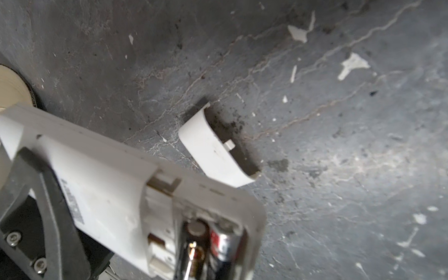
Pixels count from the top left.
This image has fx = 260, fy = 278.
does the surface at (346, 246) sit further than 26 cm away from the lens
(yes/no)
no
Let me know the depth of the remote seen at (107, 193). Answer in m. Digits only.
0.08
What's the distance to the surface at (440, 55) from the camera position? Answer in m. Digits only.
0.11
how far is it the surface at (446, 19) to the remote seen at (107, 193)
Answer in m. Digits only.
0.12
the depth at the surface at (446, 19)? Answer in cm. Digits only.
10
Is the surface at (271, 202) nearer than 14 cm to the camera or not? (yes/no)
no
